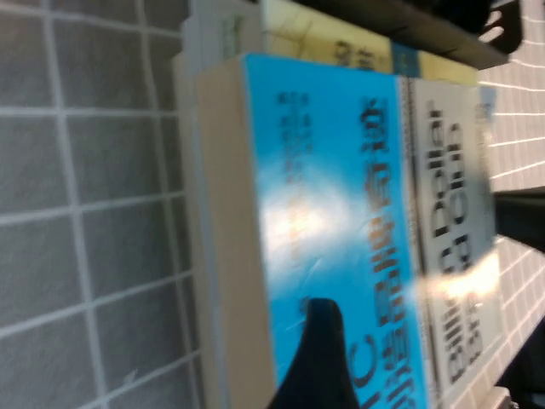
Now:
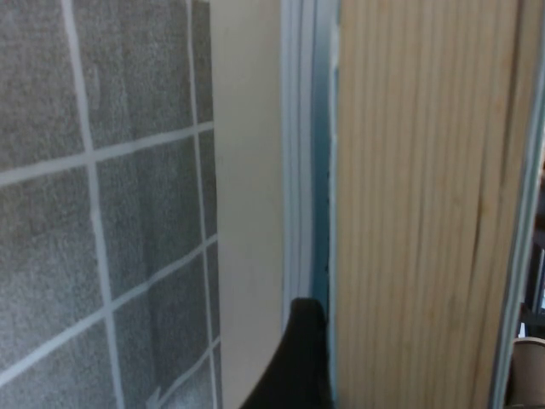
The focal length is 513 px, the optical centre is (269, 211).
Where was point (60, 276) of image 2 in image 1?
[52, 275]
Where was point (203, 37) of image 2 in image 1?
[171, 139]
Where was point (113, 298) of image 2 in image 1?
[93, 297]
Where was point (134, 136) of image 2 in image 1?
[111, 197]
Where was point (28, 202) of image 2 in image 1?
[31, 230]
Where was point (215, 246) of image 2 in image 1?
[190, 279]
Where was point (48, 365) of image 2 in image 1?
[41, 327]
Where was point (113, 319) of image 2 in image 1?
[93, 310]
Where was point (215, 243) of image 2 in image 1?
[189, 276]
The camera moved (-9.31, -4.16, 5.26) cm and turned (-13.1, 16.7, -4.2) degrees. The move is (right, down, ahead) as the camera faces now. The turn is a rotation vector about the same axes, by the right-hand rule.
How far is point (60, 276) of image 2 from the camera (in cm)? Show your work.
Match in image 1: (52, 275)
Lens distortion: small
Corrected for the turn = (52, 275) rotated by (13.1, -16.7, 4.2) degrees = (-157, 132)
Shift in x = -157 − 60 = -217 px
Pixels from centre = -157 − 269 = -426 px
Depth = (focal length × move right − pixels from centre × move ahead) / shift = (513 × (-9.31) − (-426) × 5.26) / (-217) = (-4776.03 − (-2240.76)) / (-217) = -2535.27 / (-217) = 11.7 cm
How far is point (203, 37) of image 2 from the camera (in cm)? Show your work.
Match in image 1: (171, 139)
Lens distortion: small
Corrected for the turn = (171, 139) rotated by (13.1, -16.7, 4.2) degrees = (0, -18)
Shift in x = 0 − 203 = -203 px
Pixels from centre = 0 − 269 = -269 px
Depth = (focal length × move right − pixels from centre × move ahead) / shift = (513 × (-9.31) − (-269) × 5.26) / (-203) = (-4776.03 − (-1414.94)) / (-203) = -3361.09 / (-203) = 16.6 cm
